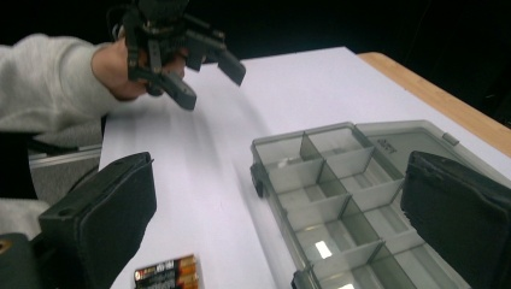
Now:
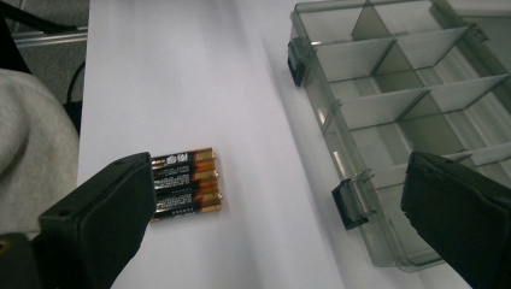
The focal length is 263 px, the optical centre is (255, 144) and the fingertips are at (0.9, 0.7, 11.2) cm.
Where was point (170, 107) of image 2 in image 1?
[160, 222]
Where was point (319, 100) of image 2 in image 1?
[275, 208]
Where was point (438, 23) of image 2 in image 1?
[359, 143]
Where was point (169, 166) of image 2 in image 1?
[158, 273]
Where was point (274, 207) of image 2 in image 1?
out of view
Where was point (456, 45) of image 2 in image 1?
[371, 158]
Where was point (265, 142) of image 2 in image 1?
[237, 246]
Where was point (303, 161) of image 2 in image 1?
[267, 259]
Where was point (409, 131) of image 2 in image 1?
[349, 226]
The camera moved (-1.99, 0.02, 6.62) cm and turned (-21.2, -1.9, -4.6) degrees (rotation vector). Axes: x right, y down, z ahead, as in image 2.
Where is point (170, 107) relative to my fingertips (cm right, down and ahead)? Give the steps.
In image 1: (160, 222)
Lens distortion: small
With the camera's turn undone = (160, 222) rotated by (21.2, 1.9, 4.6) degrees = (171, 115)
Shift in y = 115 - 107 = 8 px, too small to triangulate
Depth ≈ 21.0 cm
Right of the camera = (x - centre x) · depth / focal length = (170 - 255) · 21.0 / 263 = -6.8 cm
Down from the camera = (y - centre y) · depth / focal length = (107 - 144) · 21.0 / 263 = -3.0 cm
Offset = (right, down, depth) - fingertips = (-6.8, -3.0, 21.0) - (0.9, 0.7, 11.2) = (-7.7, -3.7, 9.8) cm
Is that point where the fingertips would close? no
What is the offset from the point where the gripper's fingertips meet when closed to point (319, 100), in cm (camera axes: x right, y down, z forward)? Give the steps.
In image 1: (275, 208)
Lens distortion: small
With the camera's turn undone = (275, 208) rotated by (21.2, 1.9, 4.6) degrees = (282, 111)
Shift in x = 282 - 319 = -37 px
Pixels from centre = 282 - 255 = 27 px
Depth = (focal length · move right - pixels from centre · move ahead) / shift = (263 · (-1.99) - 27 · 6.62) / (-37) = (-523.37 - 178.74) / (-37) = -702.11 / (-37) = 19.0 cm
Right of the camera = (x - centre x) · depth / focal length = (319 - 255) · 19.0 / 263 = 4.6 cm
Down from the camera = (y - centre y) · depth / focal length = (100 - 144) · 19.0 / 263 = -3.2 cm
Offset = (right, down, depth) - fingertips = (4.6, -3.2, 19.0) - (0.9, 0.7, 11.2) = (3.7, -3.9, 7.8) cm
Is that point where the fingertips would close? no
